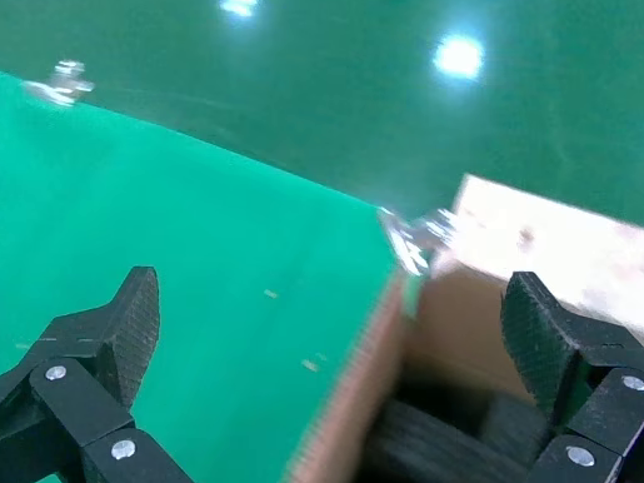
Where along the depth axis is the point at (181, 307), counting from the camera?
51.6 centimetres
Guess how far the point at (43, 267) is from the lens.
55.3 centimetres
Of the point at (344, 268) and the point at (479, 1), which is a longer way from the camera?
the point at (479, 1)
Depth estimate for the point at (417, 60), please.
59.9 centimetres
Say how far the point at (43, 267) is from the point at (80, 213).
6.8 centimetres
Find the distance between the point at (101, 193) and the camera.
58.0 centimetres
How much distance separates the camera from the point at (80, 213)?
57.3 centimetres
